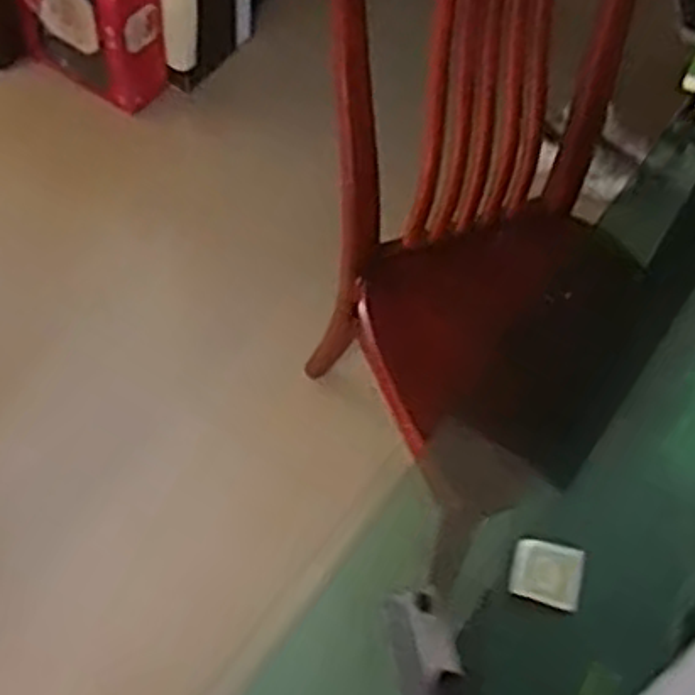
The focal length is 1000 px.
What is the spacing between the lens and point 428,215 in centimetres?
140.6

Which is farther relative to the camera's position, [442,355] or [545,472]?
[442,355]

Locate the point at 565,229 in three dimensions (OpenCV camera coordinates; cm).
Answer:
(31.9, -17.4, 148.3)

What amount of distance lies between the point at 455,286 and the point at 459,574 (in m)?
0.44

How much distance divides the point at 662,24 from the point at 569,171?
1.29 metres

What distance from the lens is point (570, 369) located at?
1.45 meters

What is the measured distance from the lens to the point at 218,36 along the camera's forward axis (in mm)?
2179

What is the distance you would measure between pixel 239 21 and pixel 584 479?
4.615 feet

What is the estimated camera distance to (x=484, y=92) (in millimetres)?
1292

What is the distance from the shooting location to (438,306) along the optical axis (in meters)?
1.59

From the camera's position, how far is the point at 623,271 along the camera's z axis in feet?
4.69

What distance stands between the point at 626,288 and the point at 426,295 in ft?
1.04

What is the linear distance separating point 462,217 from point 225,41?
100.7 cm

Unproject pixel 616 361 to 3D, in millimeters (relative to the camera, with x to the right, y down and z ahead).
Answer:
(371, 18, 1404)

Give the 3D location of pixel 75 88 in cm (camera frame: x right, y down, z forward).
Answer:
(-65.3, -62.1, 236.0)

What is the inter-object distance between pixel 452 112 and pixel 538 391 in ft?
1.42

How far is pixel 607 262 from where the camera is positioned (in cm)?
144.6

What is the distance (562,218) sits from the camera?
1.49 meters

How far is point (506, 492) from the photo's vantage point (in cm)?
144.2
